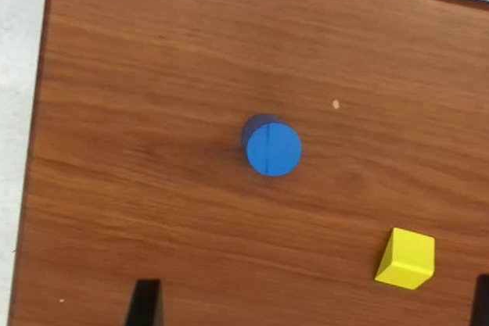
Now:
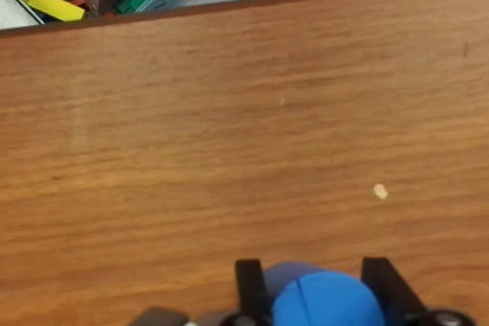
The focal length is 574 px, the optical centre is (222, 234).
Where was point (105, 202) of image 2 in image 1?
[183, 59]
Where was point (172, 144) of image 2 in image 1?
[231, 38]
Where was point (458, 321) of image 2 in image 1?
on the gripper
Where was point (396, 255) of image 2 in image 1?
[330, 141]
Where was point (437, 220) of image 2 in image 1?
[360, 130]
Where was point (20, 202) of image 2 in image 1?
[135, 43]
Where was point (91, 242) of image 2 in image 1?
[169, 80]
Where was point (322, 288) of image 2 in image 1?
[283, 143]
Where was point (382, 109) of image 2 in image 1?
[354, 58]
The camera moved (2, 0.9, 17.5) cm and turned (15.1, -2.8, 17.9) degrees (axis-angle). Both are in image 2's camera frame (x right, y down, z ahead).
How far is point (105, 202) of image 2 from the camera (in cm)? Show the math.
Match in image 1: (183, 59)
Lens distortion: small
Without the rotation = (183, 59) rotated by (-15.1, 2.8, -17.9) degrees = (185, 228)
Parallax in x = 185 − 105 = 80 px
Pixels from centre = 185 − 222 = -37 px
Depth = (focal length × move right − pixels from centre × move ahead) ÷ parallax = (574 × 2 − (-37) × 17.5) ÷ 80 = (1148 − (-647.5)) ÷ 80 = 1795.5 ÷ 80 = 22.4 cm
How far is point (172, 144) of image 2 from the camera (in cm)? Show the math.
Match in image 1: (231, 38)
Lens distortion: small
Without the rotation = (231, 38) rotated by (-15.1, 2.8, -17.9) degrees = (223, 196)
Parallax in y = 196 − 144 = 52 px
Pixels from centre = 196 − 234 = -38 px
Depth = (focal length × move down − pixels from centre × move ahead) ÷ parallax = (574 × 0.9 − (-38) × 17.5) ÷ 52 = (516.6 − (-665)) ÷ 52 = 1181.6 ÷ 52 = 22.7 cm
